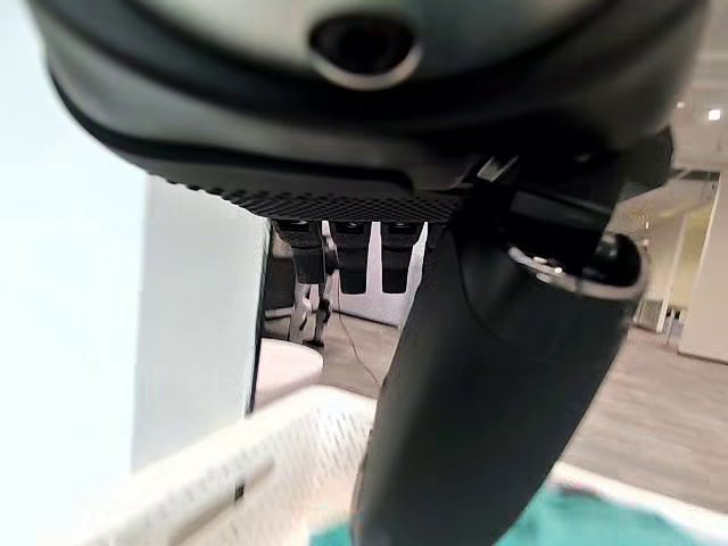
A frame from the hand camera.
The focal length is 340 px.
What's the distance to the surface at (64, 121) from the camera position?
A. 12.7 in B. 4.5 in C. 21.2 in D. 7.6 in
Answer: D. 7.6 in
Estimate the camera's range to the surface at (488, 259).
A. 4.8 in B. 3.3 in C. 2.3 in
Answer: C. 2.3 in
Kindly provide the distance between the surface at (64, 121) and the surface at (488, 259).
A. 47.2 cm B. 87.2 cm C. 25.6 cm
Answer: C. 25.6 cm
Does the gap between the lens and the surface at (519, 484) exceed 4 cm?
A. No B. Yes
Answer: B. Yes
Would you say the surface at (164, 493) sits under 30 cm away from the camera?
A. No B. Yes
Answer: B. Yes
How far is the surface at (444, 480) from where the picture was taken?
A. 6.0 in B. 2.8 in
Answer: B. 2.8 in
